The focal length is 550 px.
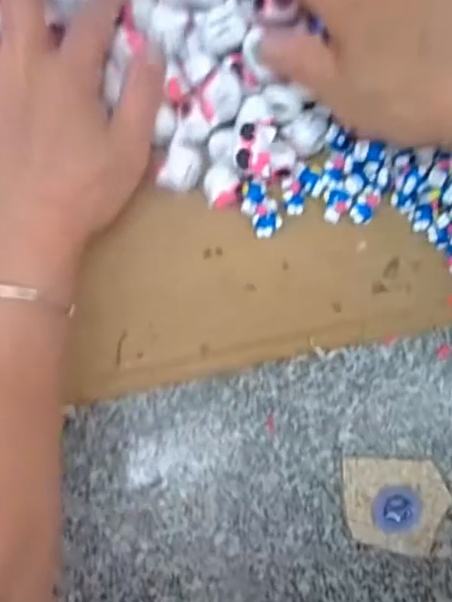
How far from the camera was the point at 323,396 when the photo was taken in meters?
0.350

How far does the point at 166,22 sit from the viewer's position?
363mm

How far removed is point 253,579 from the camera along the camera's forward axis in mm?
322

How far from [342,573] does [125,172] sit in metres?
0.273

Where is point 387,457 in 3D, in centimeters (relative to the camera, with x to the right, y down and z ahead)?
(10.4, 10.1, 33.2)

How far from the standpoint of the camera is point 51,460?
262 mm

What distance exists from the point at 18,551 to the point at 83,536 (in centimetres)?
11.2

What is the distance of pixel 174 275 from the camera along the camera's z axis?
0.361 metres

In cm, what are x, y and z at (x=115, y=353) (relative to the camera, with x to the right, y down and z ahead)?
(-6.8, 3.6, 35.0)

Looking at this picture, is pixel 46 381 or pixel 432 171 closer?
pixel 46 381

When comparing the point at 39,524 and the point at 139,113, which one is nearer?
the point at 39,524

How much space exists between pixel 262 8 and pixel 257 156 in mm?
80

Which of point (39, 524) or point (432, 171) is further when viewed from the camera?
point (432, 171)

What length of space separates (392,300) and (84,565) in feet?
0.858

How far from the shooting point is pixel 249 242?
1.194ft

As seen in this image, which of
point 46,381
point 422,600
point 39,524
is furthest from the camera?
point 422,600

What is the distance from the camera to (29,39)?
334 mm

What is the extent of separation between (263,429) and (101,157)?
17.7 centimetres

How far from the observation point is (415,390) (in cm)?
34.7

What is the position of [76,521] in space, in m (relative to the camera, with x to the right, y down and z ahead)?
(-0.096, 0.141, 0.335)

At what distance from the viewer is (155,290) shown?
0.358 meters

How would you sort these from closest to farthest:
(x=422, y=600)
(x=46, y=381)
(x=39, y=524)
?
(x=39, y=524)
(x=46, y=381)
(x=422, y=600)

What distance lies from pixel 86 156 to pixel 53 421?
14.2cm
